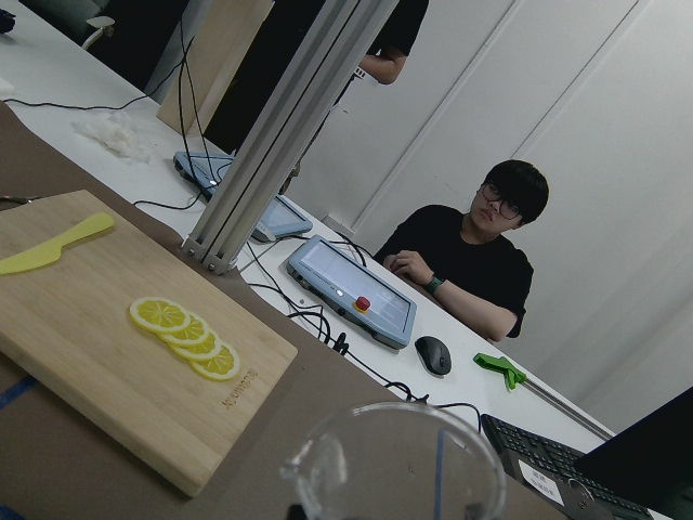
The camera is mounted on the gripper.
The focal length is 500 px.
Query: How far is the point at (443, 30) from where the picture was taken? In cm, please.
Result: around 224.6 cm
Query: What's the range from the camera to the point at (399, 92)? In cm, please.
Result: around 235.8 cm
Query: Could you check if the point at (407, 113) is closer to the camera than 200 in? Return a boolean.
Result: true
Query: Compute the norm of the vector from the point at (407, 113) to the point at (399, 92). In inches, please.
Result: around 4.0 in
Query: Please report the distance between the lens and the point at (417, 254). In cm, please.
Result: around 144.0 cm
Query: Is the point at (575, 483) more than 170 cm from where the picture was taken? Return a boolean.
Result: false
